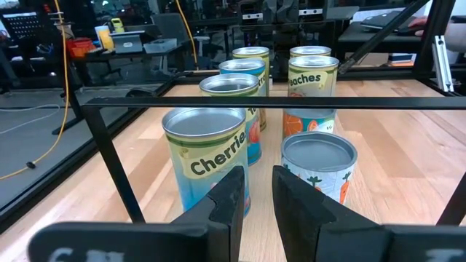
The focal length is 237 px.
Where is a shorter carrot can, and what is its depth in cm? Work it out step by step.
Position in the image: (320, 169)
Endpoints: (288, 137), (351, 176)
Span in the image = sqrt((351 - 288)**2 + (176 - 137)**2) = 74 px
Real span ~ 6.7 cm
Distance = focal length * real span / span in the image = 237 * 6.7 / 74 = 21.5 cm
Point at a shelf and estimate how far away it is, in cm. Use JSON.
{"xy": [378, 102], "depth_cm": 10.1}
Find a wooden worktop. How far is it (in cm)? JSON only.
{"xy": [397, 155], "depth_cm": 38.2}
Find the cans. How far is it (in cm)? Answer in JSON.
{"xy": [313, 83], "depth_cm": 31.2}
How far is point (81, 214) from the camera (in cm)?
31.3
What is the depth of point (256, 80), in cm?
26.8
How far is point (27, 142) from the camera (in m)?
2.444
